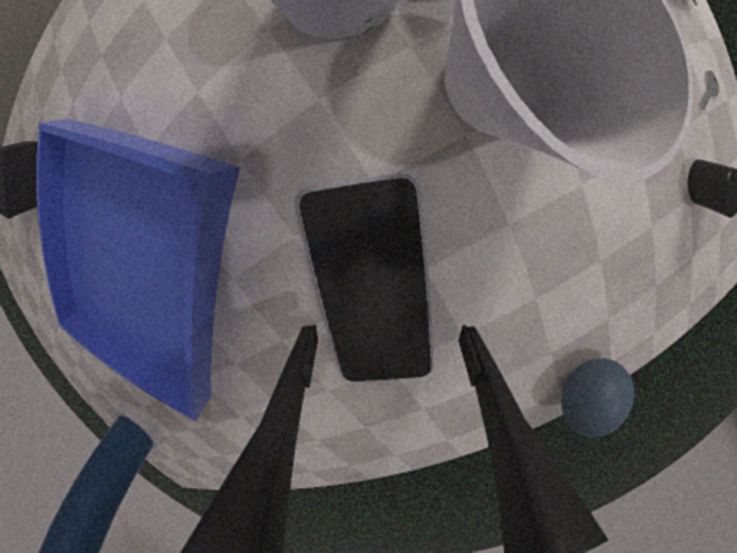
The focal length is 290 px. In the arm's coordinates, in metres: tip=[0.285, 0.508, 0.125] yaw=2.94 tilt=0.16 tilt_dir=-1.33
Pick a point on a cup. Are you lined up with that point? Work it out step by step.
Cup: pixel (575, 79)
Where the gripper would land: (390, 300)
Gap right in the image ≈ 0.087 m
Gap up in the image ≈ 0.134 m
Image right, in the arm's axes = (cos(yaw), sin(yaw)) = (cos(2.94), sin(2.94)) = (-0.980, 0.200)
Image up, in the arm's axes = (-sin(yaw), cos(yaw)) = (-0.200, -0.980)
Move = gap right · image right + gap up · image up = 0.087 · (-0.980, 0.200) + 0.134 · (-0.200, -0.980) = (-0.112, -0.114) m
Goal = tip + move = (0.285, 0.508) + (-0.112, -0.114) = (0.173, 0.394) m
Distance to move = √((-0.112)² + (-0.114)²) = 0.160 m
Lined up (within 0.02 m)? 0.160 ≥ 0.02, so no
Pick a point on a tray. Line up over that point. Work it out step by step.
Tray: pixel (134, 252)
Where the gripper would land: (390, 300)
Gap right in the image ≈ -0.208 m
Gap up in the image ≈ 0.028 m
Image right, in the arm's axes = (cos(yaw), sin(yaw)) = (cos(2.94), sin(2.94)) = (-0.980, 0.200)
Image up, in the arm's axes = (-sin(yaw), cos(yaw)) = (-0.200, -0.980)
Move = gap right · image right + gap up · image up = -0.208 · (-0.980, 0.200) + 0.028 · (-0.200, -0.980) = (0.198, -0.069) m
Goal = tip + move = (0.285, 0.508) + (0.198, -0.069) = (0.483, 0.439) m
Distance to move = √(0.198² + (-0.069)²) = 0.210 m
Already lined up (within 0.02 m)? 0.210 ≥ 0.02, so no
